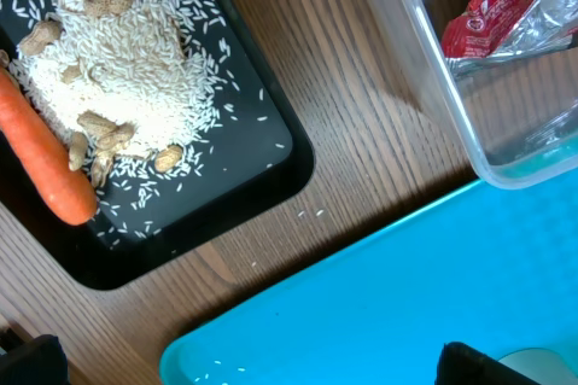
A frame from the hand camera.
the black tray seen at [255, 173] depth along approach from fingertips:
0.19 m
the carrot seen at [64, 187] depth along approach from fingertips:
0.17 m
the teal tray seen at [498, 272] depth along approach from fingertips:
0.19 m
sideways move to the teal tray seen at [498, 272]:
right by 0.20 m
the carrot sideways distance from gripper:
left by 0.12 m
